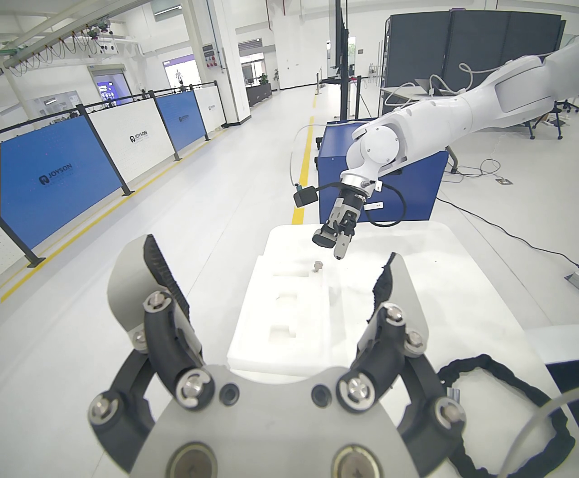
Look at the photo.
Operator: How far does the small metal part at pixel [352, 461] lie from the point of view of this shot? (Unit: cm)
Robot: around 4.9cm
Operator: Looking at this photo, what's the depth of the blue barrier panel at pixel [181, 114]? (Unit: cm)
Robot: around 417.0cm
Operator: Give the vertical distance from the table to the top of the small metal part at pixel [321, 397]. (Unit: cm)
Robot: around 37.6cm
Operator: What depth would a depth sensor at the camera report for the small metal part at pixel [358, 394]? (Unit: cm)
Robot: around 5.8cm
